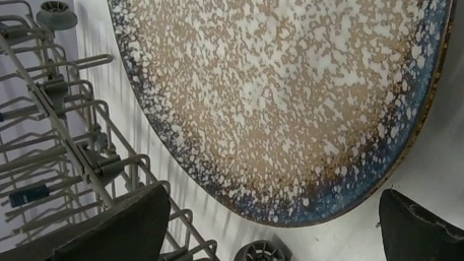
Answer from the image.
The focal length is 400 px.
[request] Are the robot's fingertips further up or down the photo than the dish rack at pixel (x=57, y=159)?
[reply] down
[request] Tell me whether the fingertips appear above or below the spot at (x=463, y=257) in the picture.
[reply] above
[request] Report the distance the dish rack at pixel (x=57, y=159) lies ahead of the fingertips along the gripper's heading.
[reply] 8.9 centimeters
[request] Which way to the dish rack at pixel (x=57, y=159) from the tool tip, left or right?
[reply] left
